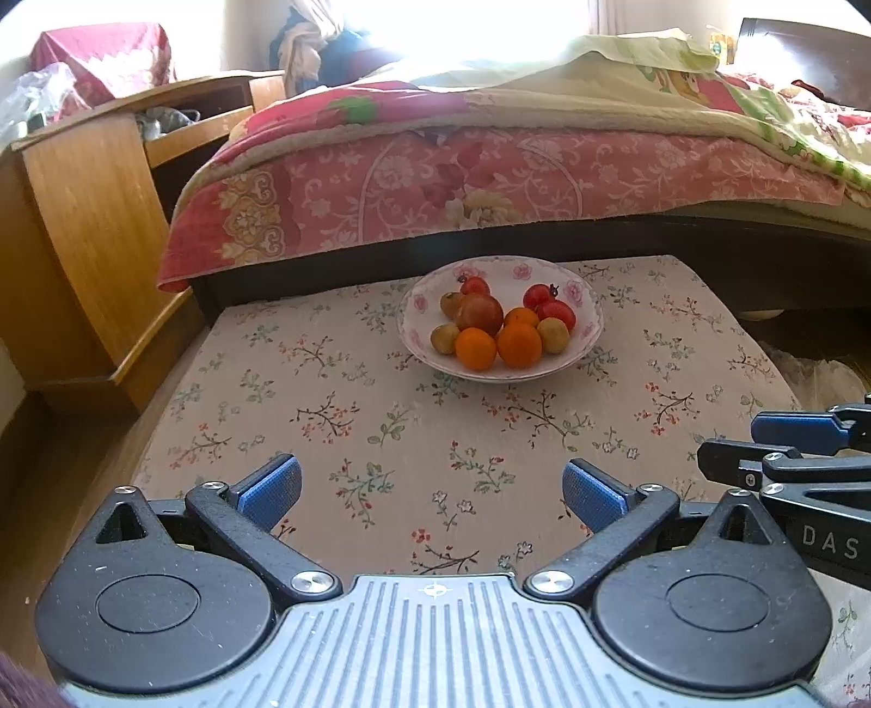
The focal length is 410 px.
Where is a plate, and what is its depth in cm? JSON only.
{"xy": [509, 276], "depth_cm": 40.7}
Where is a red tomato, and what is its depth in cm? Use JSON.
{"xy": [554, 308], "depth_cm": 33.7}
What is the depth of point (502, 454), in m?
0.275
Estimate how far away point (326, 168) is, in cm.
39.9
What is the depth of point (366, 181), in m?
0.403
